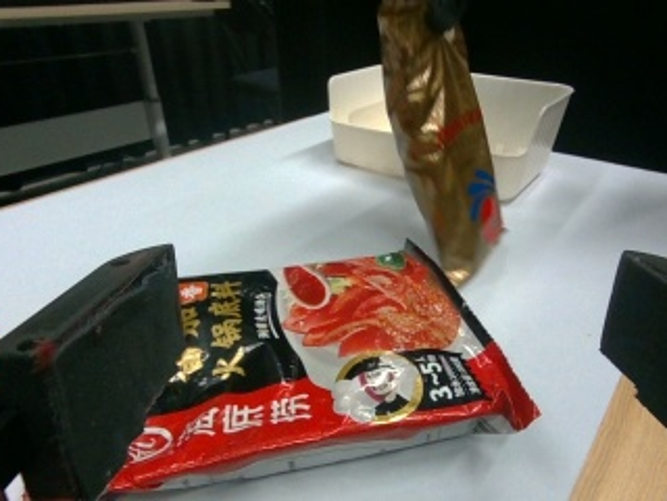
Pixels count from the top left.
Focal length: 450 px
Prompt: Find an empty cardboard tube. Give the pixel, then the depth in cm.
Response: I'd need a view that shows the empty cardboard tube, and this one doesn't.

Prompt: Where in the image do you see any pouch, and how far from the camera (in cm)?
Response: (x=445, y=134), 29.0 cm

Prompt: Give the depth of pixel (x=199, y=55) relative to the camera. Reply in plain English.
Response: Along the camera's viewing axis, pixel (x=199, y=55) is 238.8 cm out.

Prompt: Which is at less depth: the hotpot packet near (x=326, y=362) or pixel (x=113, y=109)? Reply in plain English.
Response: Out of the hotpot packet near (x=326, y=362) and pixel (x=113, y=109), closest to the camera is the hotpot packet near (x=326, y=362).

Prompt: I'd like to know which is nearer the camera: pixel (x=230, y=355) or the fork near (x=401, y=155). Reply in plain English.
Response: I don't see the fork anywhere in the frame.

